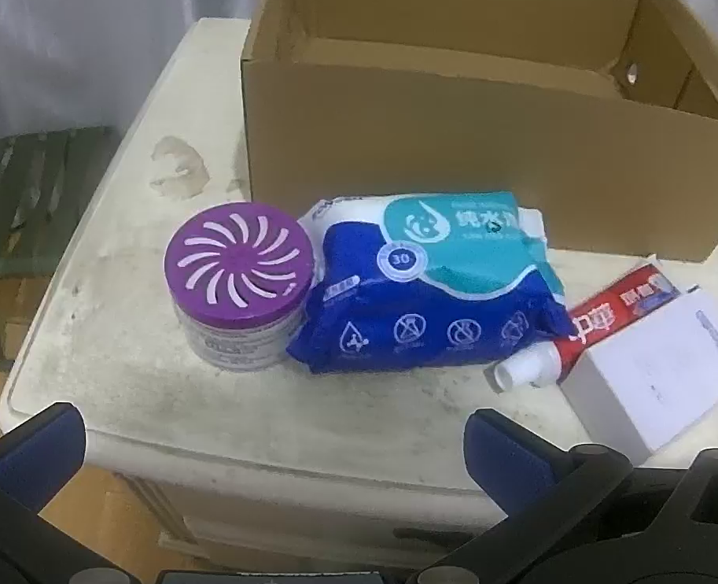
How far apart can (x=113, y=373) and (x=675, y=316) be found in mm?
276

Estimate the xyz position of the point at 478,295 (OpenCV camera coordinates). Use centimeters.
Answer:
(5.0, 0.2, 24.1)

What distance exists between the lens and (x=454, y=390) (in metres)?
0.261

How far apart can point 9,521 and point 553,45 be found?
1.590ft

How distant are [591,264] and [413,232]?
128 millimetres

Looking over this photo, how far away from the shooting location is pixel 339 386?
0.845 feet

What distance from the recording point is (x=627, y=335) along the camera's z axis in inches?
10.27

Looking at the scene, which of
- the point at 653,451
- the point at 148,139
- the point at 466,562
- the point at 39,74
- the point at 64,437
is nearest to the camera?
the point at 466,562

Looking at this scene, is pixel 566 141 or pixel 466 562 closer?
pixel 466 562

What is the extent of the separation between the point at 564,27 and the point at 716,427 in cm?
32.4

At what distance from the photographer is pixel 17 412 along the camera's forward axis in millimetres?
235

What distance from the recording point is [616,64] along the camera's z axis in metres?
0.437

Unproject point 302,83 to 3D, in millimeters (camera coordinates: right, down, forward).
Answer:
(-25, -96, 260)

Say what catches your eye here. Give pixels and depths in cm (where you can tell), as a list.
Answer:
- open cardboard box (494, 94): 25.5 cm
- green slatted stool (6, 197)
- bench (115, 258): 29.2 cm
- round air freshener (237, 291): 23.2 cm

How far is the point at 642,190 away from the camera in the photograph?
0.916 feet

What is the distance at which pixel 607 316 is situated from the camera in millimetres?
281

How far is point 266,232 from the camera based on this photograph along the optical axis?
24.4 centimetres

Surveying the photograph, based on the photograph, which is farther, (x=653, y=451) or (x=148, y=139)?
(x=148, y=139)
